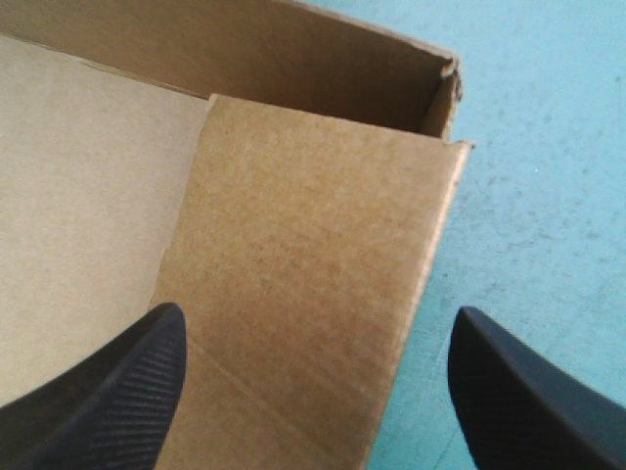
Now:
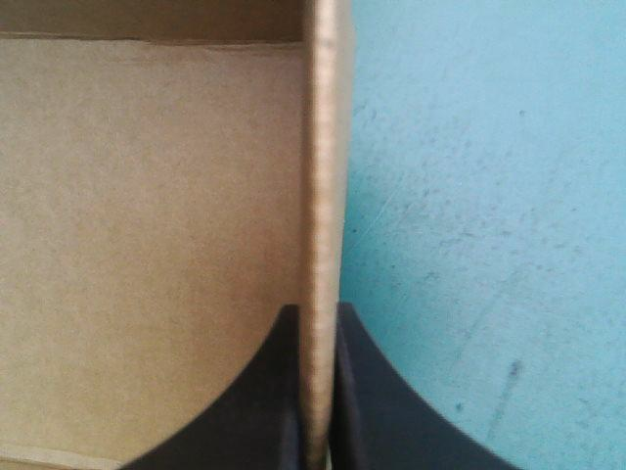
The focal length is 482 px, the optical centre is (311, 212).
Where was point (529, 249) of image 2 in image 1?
[622, 255]
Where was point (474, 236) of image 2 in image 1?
[552, 238]
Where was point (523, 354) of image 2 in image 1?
[609, 388]
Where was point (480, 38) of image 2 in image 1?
out of view
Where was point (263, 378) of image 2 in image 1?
on the gripper
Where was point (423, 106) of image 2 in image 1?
[490, 67]
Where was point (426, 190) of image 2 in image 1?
[492, 178]
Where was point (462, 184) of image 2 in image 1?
[538, 171]
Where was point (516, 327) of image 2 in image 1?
[602, 354]
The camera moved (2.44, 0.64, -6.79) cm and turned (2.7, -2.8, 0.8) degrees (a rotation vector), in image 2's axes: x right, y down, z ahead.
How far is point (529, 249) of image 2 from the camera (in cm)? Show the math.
Same point in image 1: (622, 255)
Lens distortion: small
Without the rotation = (622, 255) rotated by (-2.7, 2.8, -0.8) degrees = (659, 275)
Parallax in x = 659 - 529 = 130 px
Pixels from centre = 659 - 311 = 348 px
Depth = (focal length · move right - pixels from centre · move ahead) / parallax = (482 · 2.44 - 348 · (-6.79)) / 130 = (1176.08 - (-2362.92)) / 130 = 3539 / 130 = 27.2 cm
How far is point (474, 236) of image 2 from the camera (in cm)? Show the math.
Same point in image 1: (552, 238)
Lens distortion: small
Without the rotation = (552, 238) rotated by (-2.7, 2.8, -0.8) degrees = (584, 258)
Parallax in x = 584 - 474 = 110 px
Pixels from centre = 584 - 311 = 273 px
Depth = (focal length · move right - pixels from centre · move ahead) / parallax = (482 · 2.44 - 273 · (-6.79)) / 110 = (1176.08 - (-1853.67)) / 110 = 3029.75 / 110 = 27.5 cm
